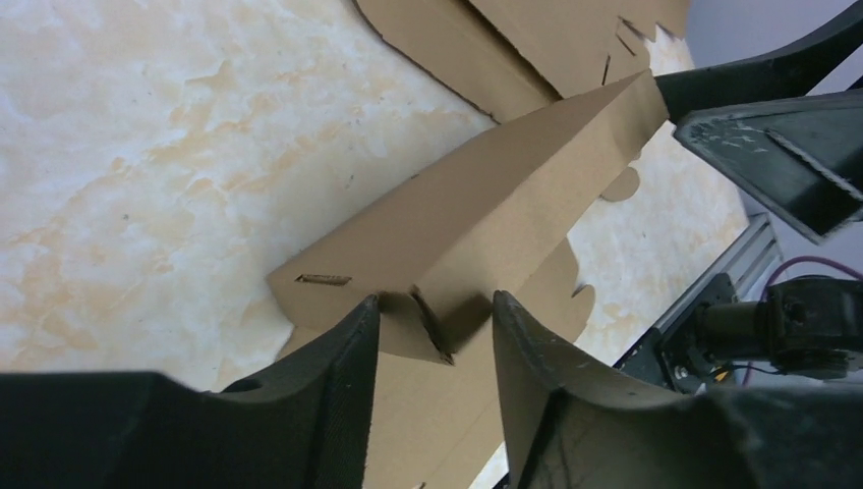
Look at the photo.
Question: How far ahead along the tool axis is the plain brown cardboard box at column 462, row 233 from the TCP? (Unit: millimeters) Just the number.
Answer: 21

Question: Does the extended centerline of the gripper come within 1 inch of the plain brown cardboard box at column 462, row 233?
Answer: yes

